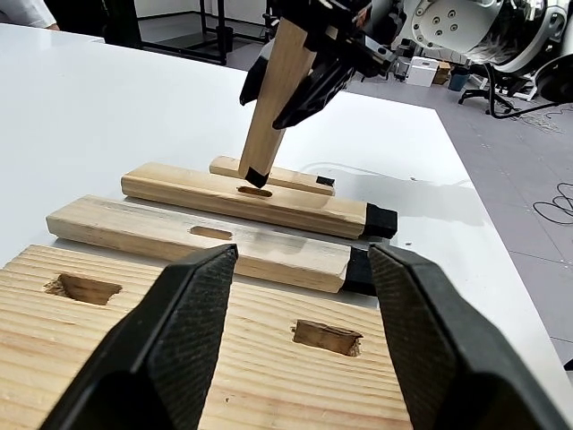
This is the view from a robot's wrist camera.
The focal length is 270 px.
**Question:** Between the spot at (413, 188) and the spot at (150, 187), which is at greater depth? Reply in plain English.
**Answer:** I'd go with the spot at (413, 188).

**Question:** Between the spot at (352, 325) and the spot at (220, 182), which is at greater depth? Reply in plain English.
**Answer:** I'd go with the spot at (220, 182).

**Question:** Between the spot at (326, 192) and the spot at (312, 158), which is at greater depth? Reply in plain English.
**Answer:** I'd go with the spot at (312, 158).

